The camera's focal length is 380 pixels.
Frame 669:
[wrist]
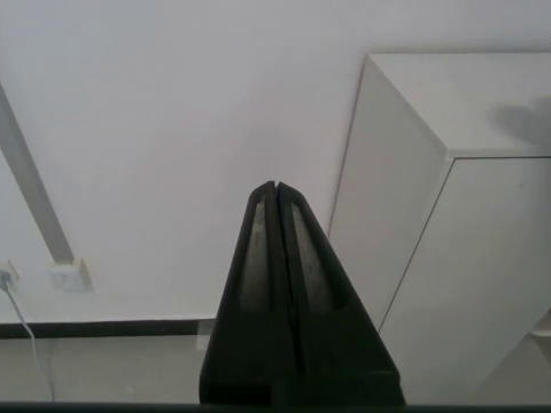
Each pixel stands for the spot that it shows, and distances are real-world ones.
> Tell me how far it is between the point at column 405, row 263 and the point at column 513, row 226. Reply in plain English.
A string stretched from the point at column 405, row 263 to the point at column 513, row 226 would measure 11.1 cm.
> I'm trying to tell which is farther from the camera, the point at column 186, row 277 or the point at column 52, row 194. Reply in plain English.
As for the point at column 186, row 277 and the point at column 52, row 194, the farther away is the point at column 186, row 277.
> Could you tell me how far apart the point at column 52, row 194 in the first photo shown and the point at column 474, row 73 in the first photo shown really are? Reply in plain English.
The 3D distance between the point at column 52, row 194 in the first photo shown and the point at column 474, row 73 in the first photo shown comes to 65.9 cm.
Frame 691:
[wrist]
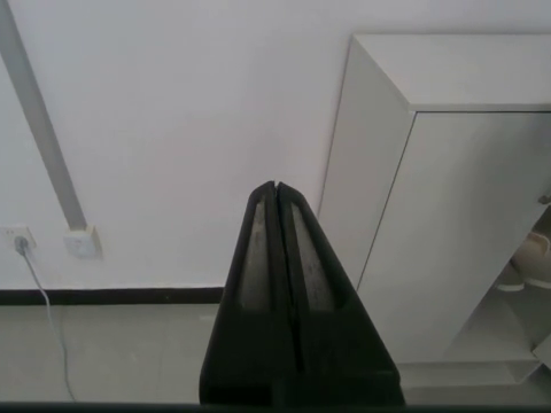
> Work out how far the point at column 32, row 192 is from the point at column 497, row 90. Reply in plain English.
The point at column 32, row 192 and the point at column 497, row 90 are 79.9 cm apart.
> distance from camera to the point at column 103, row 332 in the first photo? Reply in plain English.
The camera's distance to the point at column 103, row 332 in the first photo comes out to 85.9 cm.
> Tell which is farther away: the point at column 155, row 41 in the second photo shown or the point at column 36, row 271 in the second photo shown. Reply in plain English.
Between the point at column 155, row 41 in the second photo shown and the point at column 36, row 271 in the second photo shown, the one lying at greater depth is the point at column 36, row 271 in the second photo shown.
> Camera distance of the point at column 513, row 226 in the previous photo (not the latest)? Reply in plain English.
The distance from the camera to the point at column 513, row 226 in the previous photo (not the latest) is 40.0 cm.
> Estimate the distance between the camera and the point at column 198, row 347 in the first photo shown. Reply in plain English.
Measured from the camera, the point at column 198, row 347 in the first photo shown is 88.8 cm away.
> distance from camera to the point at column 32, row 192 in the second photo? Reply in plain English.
The point at column 32, row 192 in the second photo has a depth from the camera of 71.8 cm.
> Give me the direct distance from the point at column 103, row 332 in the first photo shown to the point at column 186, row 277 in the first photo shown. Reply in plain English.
A straight line from the point at column 103, row 332 in the first photo shown to the point at column 186, row 277 in the first photo shown would be 27.9 cm long.
